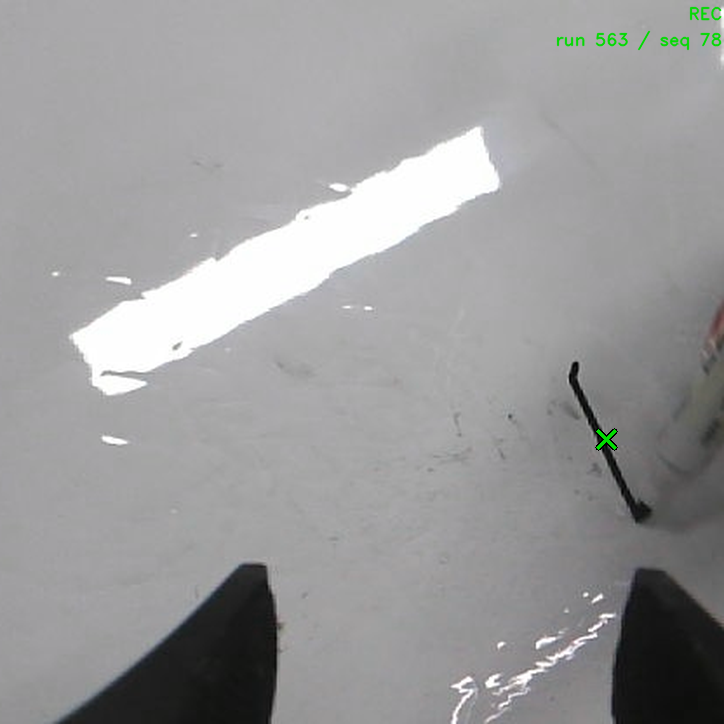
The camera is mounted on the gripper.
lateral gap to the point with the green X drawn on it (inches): 2 right
